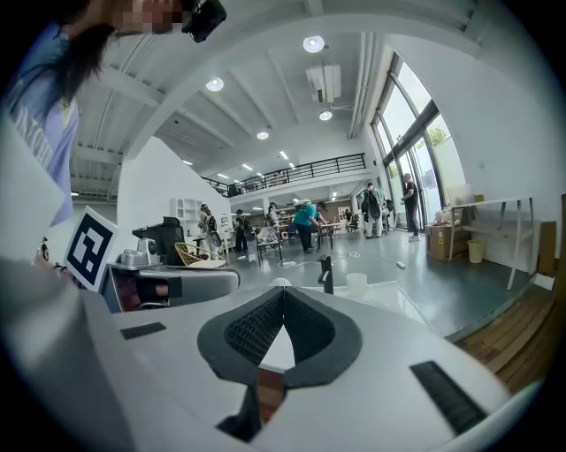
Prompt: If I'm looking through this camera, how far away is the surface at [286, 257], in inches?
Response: 119.5

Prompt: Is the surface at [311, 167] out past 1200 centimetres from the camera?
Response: Nope.

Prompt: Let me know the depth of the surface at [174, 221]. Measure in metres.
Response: 1.887

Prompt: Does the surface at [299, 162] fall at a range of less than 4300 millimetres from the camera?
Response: Nope.

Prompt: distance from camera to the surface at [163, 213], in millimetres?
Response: 2758

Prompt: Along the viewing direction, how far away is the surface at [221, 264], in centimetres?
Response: 120.4

